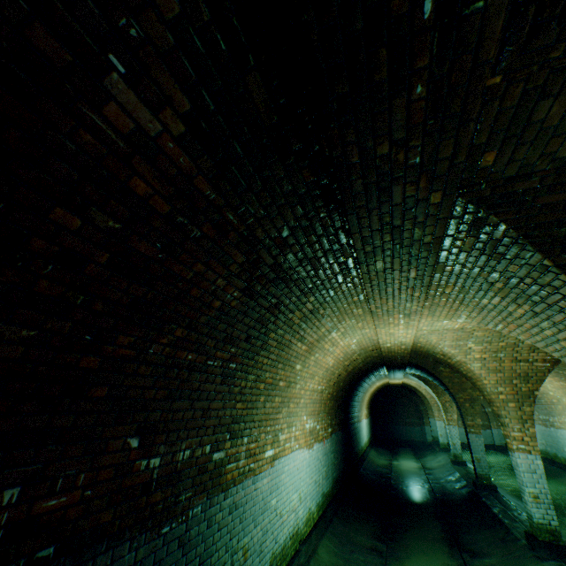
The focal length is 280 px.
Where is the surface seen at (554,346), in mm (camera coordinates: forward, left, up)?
(3613, -3461, -807)

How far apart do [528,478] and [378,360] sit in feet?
16.1

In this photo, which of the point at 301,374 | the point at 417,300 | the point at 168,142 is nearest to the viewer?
the point at 168,142

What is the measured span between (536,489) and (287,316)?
727 cm

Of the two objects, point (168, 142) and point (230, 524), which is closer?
point (168, 142)

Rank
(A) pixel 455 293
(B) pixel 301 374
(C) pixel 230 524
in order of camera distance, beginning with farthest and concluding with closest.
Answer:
(B) pixel 301 374, (A) pixel 455 293, (C) pixel 230 524

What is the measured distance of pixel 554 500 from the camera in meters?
10.8

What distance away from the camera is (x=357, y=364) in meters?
9.64

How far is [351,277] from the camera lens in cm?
375

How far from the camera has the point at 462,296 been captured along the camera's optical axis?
4.03m

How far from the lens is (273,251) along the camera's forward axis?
2686mm

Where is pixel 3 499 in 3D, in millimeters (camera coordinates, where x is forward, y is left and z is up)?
(1518, 1501, -1160)

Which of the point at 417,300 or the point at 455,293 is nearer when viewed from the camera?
the point at 455,293

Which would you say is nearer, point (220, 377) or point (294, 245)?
point (294, 245)

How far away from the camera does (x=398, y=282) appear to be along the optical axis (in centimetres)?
367

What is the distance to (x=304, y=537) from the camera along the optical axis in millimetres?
5871

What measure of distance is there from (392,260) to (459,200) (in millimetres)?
929

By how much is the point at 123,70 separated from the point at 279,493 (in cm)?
592

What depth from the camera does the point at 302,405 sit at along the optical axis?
6387mm

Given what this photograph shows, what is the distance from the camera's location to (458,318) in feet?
16.0

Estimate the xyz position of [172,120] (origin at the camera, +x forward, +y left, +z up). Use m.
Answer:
(1.45, 0.57, 0.83)

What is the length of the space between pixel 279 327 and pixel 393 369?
10522 millimetres

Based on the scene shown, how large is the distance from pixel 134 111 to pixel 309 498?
25.4 feet
